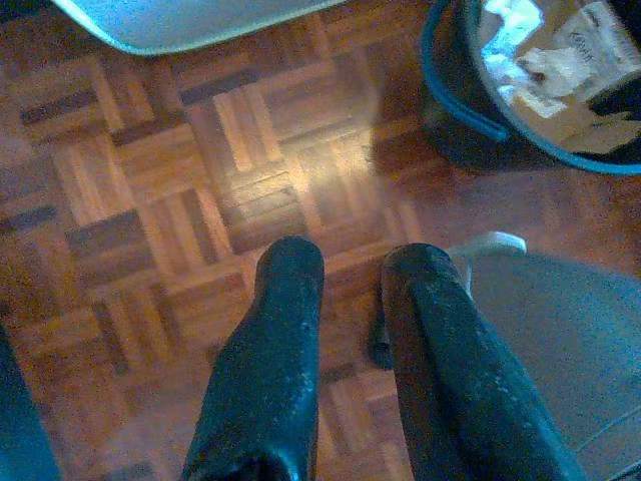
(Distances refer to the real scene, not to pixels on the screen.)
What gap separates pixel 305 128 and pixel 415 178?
0.177 meters

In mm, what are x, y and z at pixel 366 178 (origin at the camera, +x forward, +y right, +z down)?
(604, 66, -92)

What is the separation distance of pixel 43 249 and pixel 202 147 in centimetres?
28.5

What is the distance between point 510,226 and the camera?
2.009ft

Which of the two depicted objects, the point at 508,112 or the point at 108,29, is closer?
the point at 508,112

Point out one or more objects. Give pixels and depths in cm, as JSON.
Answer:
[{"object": "bin", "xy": [530, 81], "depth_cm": 46.1}]

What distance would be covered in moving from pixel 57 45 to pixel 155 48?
154mm

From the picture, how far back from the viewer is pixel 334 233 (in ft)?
1.995

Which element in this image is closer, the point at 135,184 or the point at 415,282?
the point at 415,282

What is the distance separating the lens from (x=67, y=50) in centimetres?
59.0

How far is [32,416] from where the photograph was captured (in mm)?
616

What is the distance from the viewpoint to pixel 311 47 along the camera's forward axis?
0.587 metres

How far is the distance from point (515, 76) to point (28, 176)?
678 millimetres

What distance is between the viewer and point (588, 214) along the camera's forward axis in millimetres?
622

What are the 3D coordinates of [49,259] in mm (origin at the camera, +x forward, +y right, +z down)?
(611, -409, 27)

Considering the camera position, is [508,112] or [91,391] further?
[91,391]

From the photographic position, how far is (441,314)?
2.66 inches

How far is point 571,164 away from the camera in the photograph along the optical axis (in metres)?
0.349
